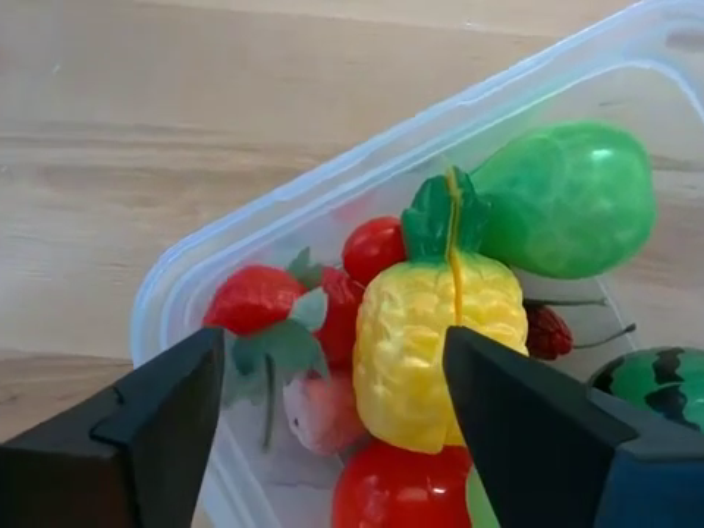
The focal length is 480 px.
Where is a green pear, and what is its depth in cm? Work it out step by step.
Position in the image: (569, 198)
Edge pixels: (487, 211), (654, 191)
Apparent span = sqrt((654 - 487)**2 + (211 - 191)**2) = 168 px
Actual span ~ 4.6 cm
Depth = focal length * actual span / apparent span = 480 * 4.6 / 168 = 13.1 cm
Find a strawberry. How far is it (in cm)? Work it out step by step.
Position in the image: (255, 298)
Edge pixels: (232, 330), (277, 269)
Apparent span = sqrt((277 - 232)**2 + (330 - 269)**2) = 76 px
Actual span ~ 2.4 cm
Depth = focal length * actual span / apparent span = 480 * 2.4 / 76 = 15.2 cm
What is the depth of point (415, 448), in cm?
12.6
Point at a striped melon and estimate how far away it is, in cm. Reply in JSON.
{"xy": [679, 387], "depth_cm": 13.2}
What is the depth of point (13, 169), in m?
0.195
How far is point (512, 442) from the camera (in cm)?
7.9
